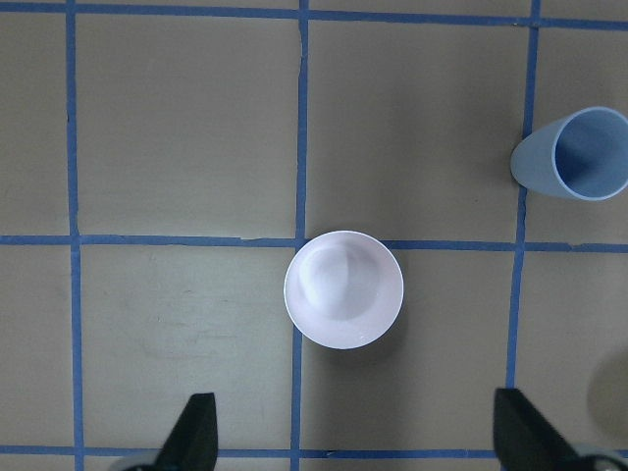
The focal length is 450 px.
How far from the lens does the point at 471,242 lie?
501 millimetres

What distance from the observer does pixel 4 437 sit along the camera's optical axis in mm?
508

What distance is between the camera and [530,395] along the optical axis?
0.517m

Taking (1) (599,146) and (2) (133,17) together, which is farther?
(2) (133,17)

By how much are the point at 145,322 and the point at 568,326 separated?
473mm

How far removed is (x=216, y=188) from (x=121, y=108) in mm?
131

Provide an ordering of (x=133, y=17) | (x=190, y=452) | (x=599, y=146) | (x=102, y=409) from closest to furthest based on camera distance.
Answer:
(x=190, y=452), (x=599, y=146), (x=133, y=17), (x=102, y=409)

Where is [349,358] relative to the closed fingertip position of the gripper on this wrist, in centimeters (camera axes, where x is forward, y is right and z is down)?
(34.8, 2.3, 8.1)

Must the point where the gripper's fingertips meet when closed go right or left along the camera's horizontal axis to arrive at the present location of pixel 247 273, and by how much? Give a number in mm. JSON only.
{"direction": "left", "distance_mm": 89}

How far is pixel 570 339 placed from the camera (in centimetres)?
51.2

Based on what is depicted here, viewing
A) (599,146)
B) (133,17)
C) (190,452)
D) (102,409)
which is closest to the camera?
(190,452)

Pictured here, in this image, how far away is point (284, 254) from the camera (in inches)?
19.61

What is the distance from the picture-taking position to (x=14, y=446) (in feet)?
1.671

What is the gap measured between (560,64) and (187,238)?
44.4cm

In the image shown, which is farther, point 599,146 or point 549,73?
point 549,73

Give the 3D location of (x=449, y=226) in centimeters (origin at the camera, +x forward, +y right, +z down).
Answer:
(49.9, 14.5, -0.9)

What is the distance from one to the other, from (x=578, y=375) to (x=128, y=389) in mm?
509

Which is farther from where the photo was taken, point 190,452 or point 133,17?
point 133,17

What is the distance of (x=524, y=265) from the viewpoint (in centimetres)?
50.4

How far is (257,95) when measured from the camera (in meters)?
0.483

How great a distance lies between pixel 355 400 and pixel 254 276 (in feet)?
0.596

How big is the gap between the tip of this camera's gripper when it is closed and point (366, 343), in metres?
0.317

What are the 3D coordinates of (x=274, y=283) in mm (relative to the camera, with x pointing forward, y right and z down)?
(500, -49, 53)

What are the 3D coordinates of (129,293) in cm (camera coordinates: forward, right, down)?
(49.8, -20.8, 6.5)

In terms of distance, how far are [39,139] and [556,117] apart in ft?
1.824

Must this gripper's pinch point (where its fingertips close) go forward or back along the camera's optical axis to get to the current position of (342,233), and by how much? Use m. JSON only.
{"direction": "forward", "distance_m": 0.313}

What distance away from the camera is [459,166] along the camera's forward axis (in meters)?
0.494
